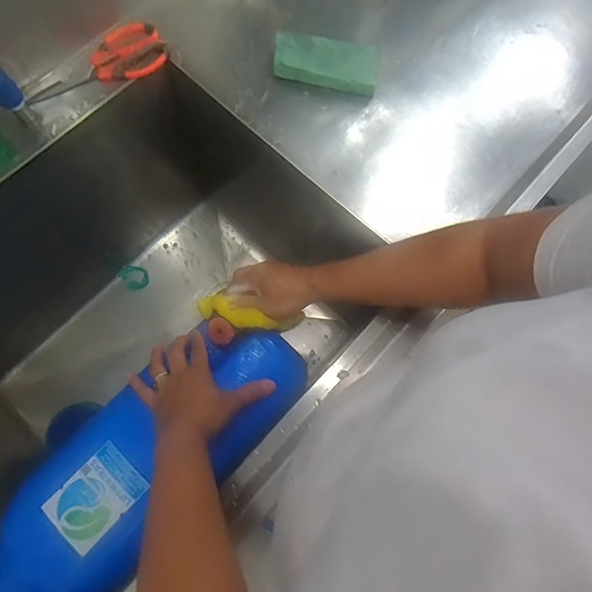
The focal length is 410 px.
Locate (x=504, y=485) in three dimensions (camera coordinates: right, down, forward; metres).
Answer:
(0.084, 0.077, 0.165)

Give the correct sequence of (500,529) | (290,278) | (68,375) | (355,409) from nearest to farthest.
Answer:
(500,529), (355,409), (290,278), (68,375)

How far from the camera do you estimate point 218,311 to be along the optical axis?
0.53 m

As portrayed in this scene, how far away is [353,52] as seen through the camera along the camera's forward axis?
556mm

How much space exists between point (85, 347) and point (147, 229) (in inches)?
11.18

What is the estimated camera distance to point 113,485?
45.3 cm

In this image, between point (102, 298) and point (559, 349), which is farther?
point (102, 298)

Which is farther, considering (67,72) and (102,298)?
(102,298)

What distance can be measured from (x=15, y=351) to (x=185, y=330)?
1.023 feet

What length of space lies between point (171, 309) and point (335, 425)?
612 millimetres

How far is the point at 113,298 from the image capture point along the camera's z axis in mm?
850

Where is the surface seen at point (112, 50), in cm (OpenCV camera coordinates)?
(-25.7, -34.2, 56.2)

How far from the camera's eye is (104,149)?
818 millimetres

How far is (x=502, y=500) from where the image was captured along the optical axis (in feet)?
0.53

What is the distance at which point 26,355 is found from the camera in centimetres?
75.1

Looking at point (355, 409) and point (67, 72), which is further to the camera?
point (67, 72)

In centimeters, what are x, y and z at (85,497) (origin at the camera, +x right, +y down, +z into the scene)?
(-23.8, 22.8, 44.8)

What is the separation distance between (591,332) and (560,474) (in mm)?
63

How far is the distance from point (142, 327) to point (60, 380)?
0.19m

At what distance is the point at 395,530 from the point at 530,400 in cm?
8.1

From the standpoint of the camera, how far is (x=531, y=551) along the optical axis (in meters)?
0.15

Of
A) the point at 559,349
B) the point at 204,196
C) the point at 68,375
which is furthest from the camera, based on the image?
the point at 204,196

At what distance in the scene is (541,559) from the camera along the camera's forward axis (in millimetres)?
144
